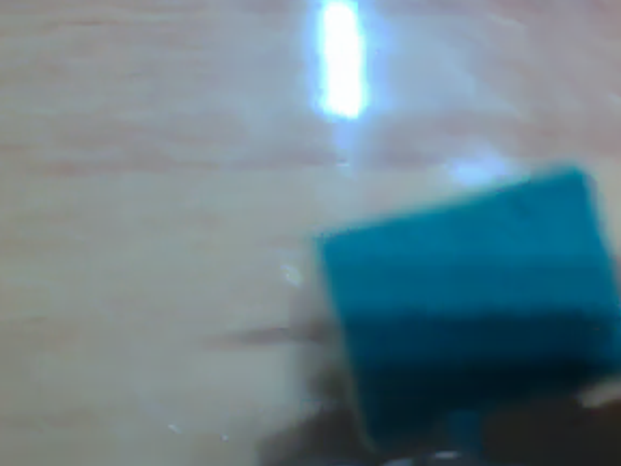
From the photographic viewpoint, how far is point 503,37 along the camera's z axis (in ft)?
1.10

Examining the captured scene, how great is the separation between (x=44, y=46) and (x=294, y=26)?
85mm

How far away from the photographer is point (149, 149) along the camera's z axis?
0.34m

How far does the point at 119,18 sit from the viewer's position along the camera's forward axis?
1.120 ft

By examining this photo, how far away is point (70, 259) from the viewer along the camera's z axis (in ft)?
1.13

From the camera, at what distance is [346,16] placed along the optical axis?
13.29 inches

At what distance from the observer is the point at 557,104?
33.5cm

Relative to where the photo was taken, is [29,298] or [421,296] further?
[29,298]

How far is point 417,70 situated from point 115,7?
10.6cm

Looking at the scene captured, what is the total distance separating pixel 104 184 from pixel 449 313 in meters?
0.13

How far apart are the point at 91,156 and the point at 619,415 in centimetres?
20.5

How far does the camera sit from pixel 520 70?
1.100ft

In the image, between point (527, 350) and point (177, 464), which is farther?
point (177, 464)

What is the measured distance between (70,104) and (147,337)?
0.08 metres

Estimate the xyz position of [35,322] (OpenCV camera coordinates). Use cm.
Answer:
(-9.4, 3.0, 34.7)

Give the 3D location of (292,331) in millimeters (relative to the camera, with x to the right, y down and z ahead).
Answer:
(-6, 34, 343)

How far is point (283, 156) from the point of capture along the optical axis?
34.1 cm

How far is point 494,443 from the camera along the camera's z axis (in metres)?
0.34

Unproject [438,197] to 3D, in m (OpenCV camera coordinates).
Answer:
(0.045, -0.012, 0.339)

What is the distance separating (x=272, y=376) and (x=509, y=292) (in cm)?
8.8
